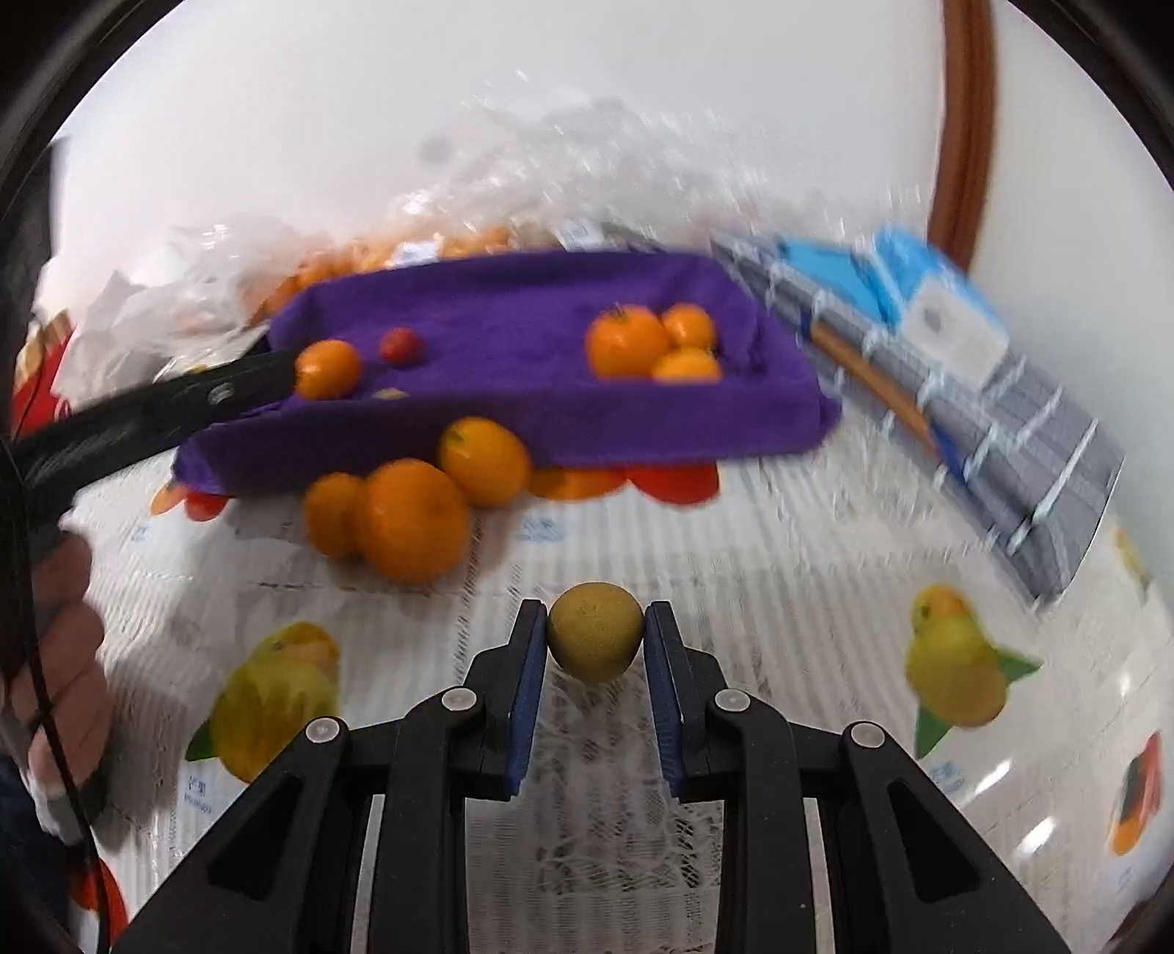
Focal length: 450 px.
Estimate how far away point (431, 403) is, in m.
0.17
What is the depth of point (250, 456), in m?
0.17
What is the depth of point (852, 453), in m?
0.20
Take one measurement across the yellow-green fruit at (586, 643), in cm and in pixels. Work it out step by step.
True span ~ 2.7 cm
Edge pixels: (571, 678), (614, 585)
Span in the image = sqrt((614 - 571)**2 + (678 - 585)**2) = 102 px
